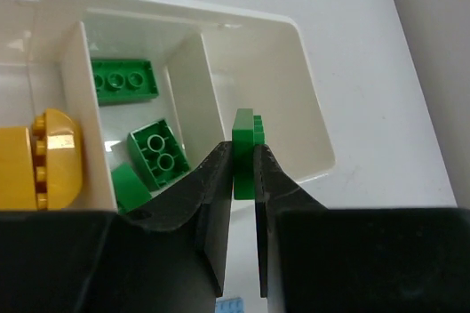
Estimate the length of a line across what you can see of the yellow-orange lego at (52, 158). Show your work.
Physical size ≈ 2.6 cm
Edges: (36, 160), (81, 156)
Apparent size = √((81 − 36)² + (160 − 156)²) = 45 px
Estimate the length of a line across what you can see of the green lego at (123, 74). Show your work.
Physical size ≈ 3.6 cm
Edges: (122, 59), (127, 103)
Apparent size = √((127 − 122)² + (103 − 59)²) = 44 px
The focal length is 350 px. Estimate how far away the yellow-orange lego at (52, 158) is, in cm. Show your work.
Distance = focal length × physical size ÷ apparent size = 350 × 2.6 ÷ 45 = 20.2 cm
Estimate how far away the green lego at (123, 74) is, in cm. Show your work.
Distance = focal length × physical size ÷ apparent size = 350 × 3.6 ÷ 44 = 28.6 cm
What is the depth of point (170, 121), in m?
0.300
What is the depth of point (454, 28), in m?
0.678
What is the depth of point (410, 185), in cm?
53.9
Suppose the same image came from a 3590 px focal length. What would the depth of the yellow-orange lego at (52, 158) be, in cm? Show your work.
Distance = focal length × physical size ÷ apparent size = 3590 × 2.6 ÷ 45 = 207.4 cm
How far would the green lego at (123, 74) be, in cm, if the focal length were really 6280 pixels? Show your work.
Distance = focal length × physical size ÷ apparent size = 6280 × 3.6 ÷ 44 = 513.8 cm
